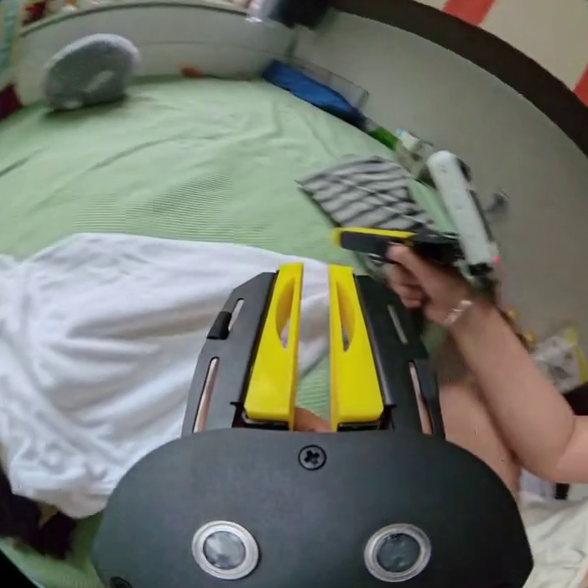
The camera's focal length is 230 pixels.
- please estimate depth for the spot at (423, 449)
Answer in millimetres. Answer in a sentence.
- From where the picture was taken, the spot at (423, 449) is about 46 mm away.
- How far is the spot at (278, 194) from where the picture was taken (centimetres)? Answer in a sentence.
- In this image, the depth of the spot at (278, 194) is roughly 50.4 cm.
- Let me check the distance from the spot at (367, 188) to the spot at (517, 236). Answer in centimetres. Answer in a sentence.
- The straight-line distance between the spot at (367, 188) and the spot at (517, 236) is 106.4 cm.
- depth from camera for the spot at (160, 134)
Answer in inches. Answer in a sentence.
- The spot at (160, 134) has a depth from the camera of 20.8 in.
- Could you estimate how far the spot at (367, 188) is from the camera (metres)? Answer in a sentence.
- Along the camera's viewing axis, the spot at (367, 188) is 0.481 m out.
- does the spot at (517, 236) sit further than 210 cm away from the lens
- no
